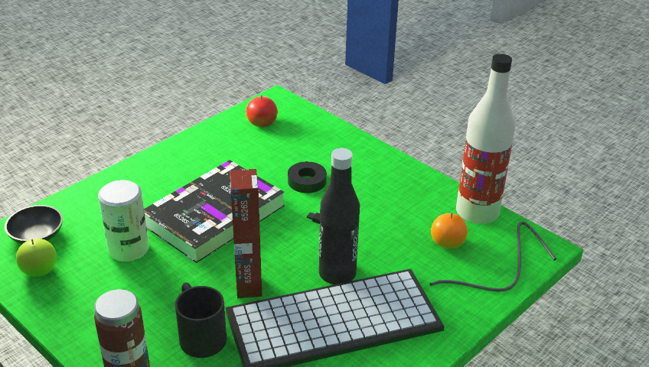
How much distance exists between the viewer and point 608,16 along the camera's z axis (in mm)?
3610

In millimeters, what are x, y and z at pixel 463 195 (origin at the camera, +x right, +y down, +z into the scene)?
(237, 20, 1471)

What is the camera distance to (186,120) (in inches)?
114.89

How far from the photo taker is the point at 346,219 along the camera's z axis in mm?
1279

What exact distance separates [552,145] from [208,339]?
1.896 m

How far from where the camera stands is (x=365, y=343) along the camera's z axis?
4.081ft

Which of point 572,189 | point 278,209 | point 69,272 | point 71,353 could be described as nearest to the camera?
point 71,353

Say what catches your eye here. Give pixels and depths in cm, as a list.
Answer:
- book (204,212): 144.4 cm

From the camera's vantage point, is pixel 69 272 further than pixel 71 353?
Yes

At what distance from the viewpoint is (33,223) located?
1.456 metres

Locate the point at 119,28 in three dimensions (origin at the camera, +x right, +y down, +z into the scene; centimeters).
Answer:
(-81.6, -61.8, 344.0)

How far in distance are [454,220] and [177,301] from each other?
47.2 cm

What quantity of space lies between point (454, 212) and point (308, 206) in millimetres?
256

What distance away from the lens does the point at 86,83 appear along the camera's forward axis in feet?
10.162

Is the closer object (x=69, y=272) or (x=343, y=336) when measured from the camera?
(x=343, y=336)

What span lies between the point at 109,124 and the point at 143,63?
41.4 centimetres

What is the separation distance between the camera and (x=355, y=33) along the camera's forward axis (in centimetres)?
312.3

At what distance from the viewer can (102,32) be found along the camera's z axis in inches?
134.33
